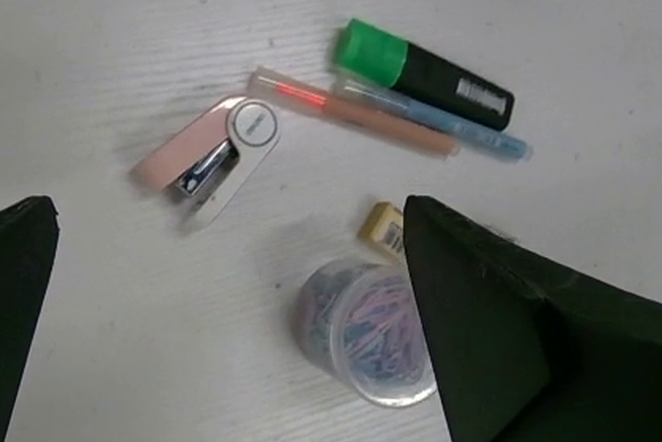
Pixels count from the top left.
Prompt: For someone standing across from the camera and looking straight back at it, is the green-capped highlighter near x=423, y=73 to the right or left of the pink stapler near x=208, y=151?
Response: left

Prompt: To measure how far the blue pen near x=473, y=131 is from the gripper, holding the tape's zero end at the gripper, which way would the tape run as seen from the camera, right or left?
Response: right

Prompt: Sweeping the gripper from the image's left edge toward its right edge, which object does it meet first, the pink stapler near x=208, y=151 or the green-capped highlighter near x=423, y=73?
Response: the pink stapler

